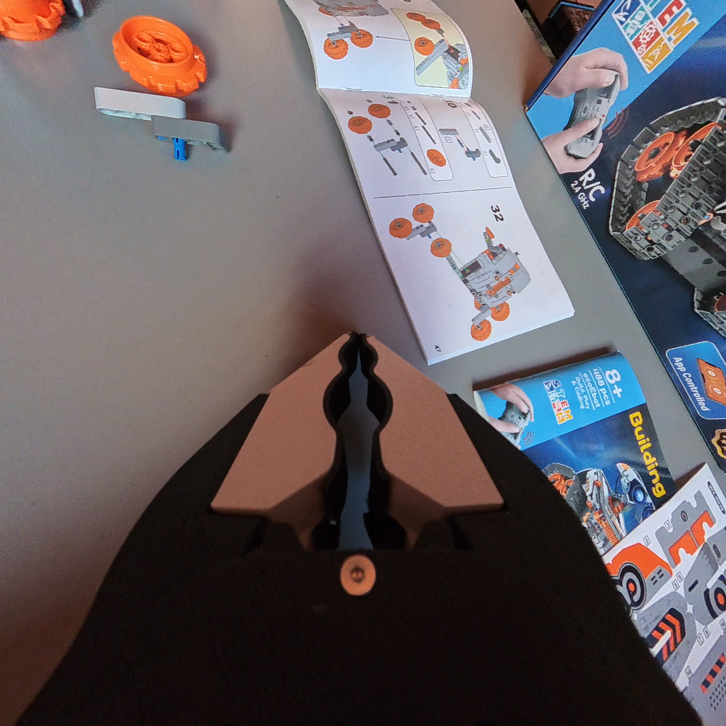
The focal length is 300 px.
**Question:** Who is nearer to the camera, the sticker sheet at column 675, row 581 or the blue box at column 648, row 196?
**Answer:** sticker sheet

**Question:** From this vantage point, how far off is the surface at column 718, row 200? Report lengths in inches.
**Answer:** 6.9

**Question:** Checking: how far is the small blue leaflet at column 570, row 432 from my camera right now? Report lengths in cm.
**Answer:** 17.6

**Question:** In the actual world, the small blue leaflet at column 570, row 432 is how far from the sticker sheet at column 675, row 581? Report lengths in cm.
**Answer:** 10.3

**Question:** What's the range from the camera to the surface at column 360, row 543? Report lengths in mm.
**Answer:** 131

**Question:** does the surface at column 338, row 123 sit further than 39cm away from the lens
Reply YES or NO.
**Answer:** NO

